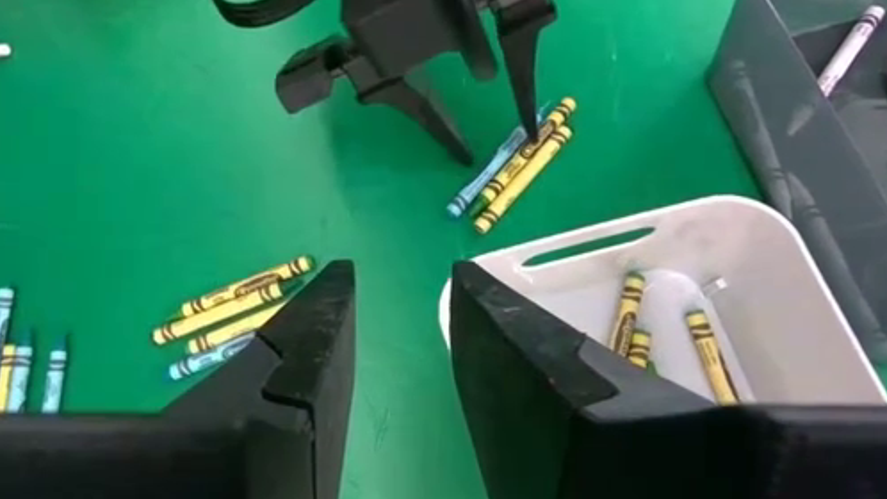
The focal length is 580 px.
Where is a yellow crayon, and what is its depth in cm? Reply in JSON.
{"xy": [487, 220], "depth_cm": 31.3}
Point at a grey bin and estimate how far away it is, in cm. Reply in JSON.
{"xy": [838, 157], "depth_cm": 23.2}
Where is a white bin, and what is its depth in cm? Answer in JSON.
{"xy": [711, 237], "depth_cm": 24.2}
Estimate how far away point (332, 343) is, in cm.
7.3
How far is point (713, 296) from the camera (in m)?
0.275
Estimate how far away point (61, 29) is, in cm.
43.9
